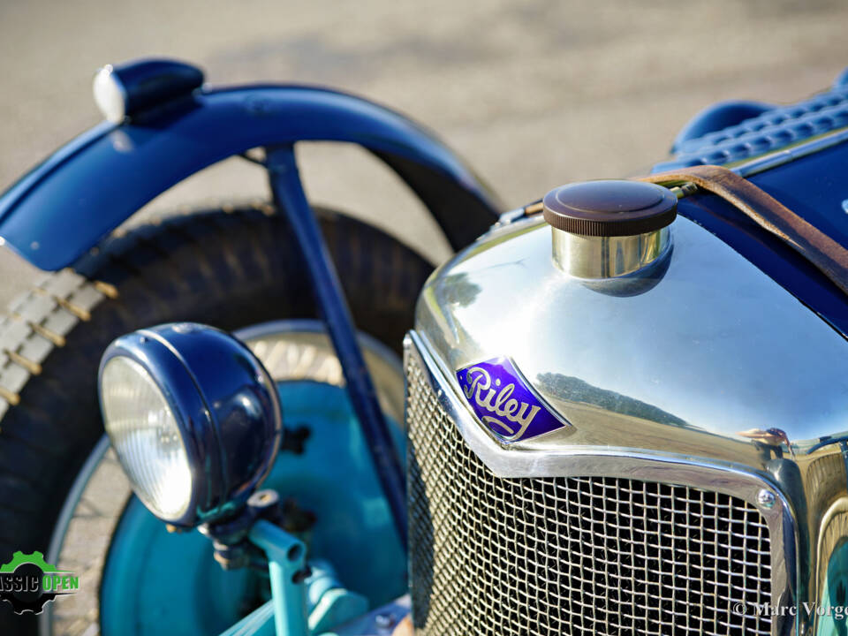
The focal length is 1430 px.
What is the length of the brown bakelite cap at x=610, y=208 at its widest or tallest, whichever is longer? Use a full sentence.
=> Tip to tip, the brown bakelite cap at x=610, y=208 measures about 8.4 cm.
How far does the radiator filler cap at x=609, y=227 sit from the riley badge at x=505, y=401? Use a full sentence.
=> A string stretched from the riley badge at x=505, y=401 to the radiator filler cap at x=609, y=227 would measure 13.0 cm.
Let me know the depth of the brown bakelite cap at x=610, y=208. Use a full sentence.
=> The estimated depth of the brown bakelite cap at x=610, y=208 from the camera is 91.2 cm.
Would a 6.2 cm slot accommodate the radiator filler cap at x=609, y=227 widthwise? True or false?
=> false
Give the depth of the radiator filler cap at x=609, y=227 relative to the camera. Use a full sentence.
=> The range from the camera to the radiator filler cap at x=609, y=227 is 90.4 cm.
